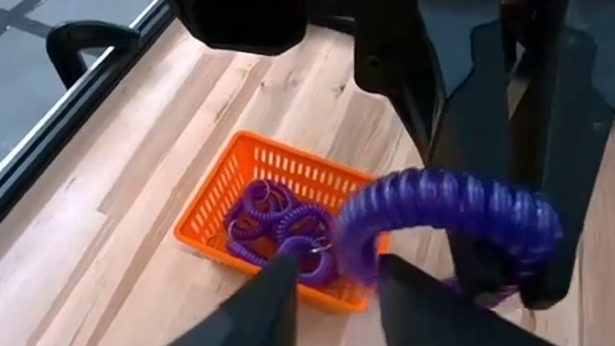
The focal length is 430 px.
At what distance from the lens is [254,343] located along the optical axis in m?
0.060

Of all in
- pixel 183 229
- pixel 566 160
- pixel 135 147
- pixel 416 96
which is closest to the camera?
pixel 566 160

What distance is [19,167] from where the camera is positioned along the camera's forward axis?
15.54 inches

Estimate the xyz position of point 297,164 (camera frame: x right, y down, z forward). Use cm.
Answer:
(-0.9, -0.6, 38.0)

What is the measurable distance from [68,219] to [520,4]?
15.50 inches

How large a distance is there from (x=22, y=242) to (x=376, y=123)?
0.357 m

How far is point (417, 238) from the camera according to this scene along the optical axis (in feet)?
1.297

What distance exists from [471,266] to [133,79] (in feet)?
1.586

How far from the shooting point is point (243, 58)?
0.517 metres

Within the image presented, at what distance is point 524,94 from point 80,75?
0.518 metres

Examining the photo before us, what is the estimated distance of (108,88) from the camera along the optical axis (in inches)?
18.57

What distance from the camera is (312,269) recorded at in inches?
13.41

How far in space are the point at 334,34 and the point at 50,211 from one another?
0.375m

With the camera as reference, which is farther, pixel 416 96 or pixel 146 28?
pixel 146 28

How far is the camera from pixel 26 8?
6.151 ft

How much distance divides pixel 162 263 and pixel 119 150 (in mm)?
135

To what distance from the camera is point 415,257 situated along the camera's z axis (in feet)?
1.264

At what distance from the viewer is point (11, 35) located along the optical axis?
1776 millimetres

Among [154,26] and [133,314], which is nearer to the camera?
[133,314]

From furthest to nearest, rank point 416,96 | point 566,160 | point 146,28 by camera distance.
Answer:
1. point 146,28
2. point 416,96
3. point 566,160

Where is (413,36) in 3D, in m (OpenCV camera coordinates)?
(0.027, -0.035, 0.114)

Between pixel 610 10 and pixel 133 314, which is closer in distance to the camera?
pixel 610 10

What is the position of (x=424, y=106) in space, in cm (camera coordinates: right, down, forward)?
(3.1, -1.7, 11.5)
